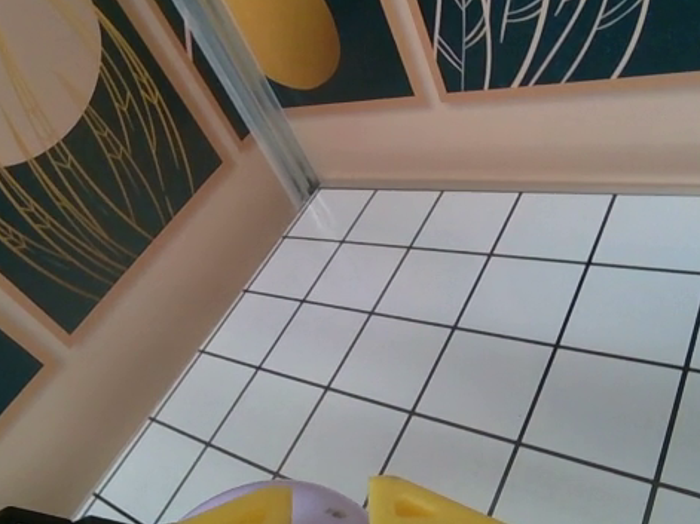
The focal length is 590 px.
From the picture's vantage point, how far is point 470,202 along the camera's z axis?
28.03 inches

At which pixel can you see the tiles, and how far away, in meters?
(555, 322), 0.543 meters

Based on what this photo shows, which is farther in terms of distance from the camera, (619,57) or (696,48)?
(619,57)

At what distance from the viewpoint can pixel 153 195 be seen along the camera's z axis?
726 millimetres

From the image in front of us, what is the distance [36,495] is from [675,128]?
0.769m

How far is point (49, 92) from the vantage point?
615 mm

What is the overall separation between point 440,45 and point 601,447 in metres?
0.430

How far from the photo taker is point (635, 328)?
0.508m

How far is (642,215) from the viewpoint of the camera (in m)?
0.593

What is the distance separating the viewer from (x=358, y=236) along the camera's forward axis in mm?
751

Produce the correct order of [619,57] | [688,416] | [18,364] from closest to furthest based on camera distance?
[688,416] < [619,57] < [18,364]

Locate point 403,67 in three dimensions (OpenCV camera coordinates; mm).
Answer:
(60, -221, 686)

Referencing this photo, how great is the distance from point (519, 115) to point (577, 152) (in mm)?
74

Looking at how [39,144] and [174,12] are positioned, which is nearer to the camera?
[39,144]

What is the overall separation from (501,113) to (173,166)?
0.402 metres

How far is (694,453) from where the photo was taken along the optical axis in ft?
1.376

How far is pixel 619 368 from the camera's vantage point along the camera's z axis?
0.487m

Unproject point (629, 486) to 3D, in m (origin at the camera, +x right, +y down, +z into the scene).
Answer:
(0.200, 0.161, 0.419)
